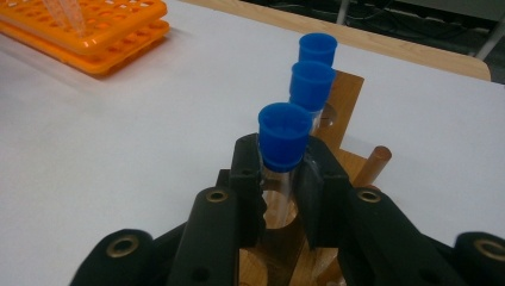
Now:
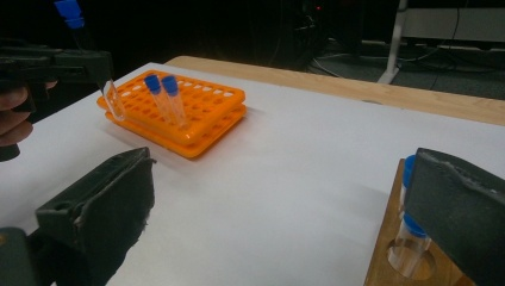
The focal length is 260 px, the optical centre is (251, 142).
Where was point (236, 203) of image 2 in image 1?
[144, 124]
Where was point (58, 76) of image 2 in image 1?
moved
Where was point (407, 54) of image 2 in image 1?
[356, 12]
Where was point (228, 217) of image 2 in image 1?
[132, 138]
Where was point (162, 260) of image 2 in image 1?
[45, 182]
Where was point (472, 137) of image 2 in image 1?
[391, 72]
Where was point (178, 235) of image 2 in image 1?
[68, 156]
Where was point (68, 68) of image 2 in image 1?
moved
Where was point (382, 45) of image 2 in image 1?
[334, 2]
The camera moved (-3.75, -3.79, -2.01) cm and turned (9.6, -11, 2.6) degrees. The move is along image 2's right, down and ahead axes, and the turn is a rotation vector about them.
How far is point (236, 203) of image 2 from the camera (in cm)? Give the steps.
In image 1: (144, 124)
Lens distortion: small
Without the rotation = (144, 124) rotated by (-9.6, 11, -2.6) degrees = (199, 171)
Parallax in x = 199 - 236 = -37 px
Pixels from centre = 199 - 251 = -52 px
Depth = (focal length × move right - pixels from centre × move ahead) / parallax = (260 × (-3.75) - (-52) × (-2.01)) / (-37) = (-975 - 104.52) / (-37) = -1079.52 / (-37) = 29.2 cm
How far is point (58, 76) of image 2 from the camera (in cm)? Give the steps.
In image 1: it moved, so can't triangulate
Estimated depth ≈ 22.3 cm
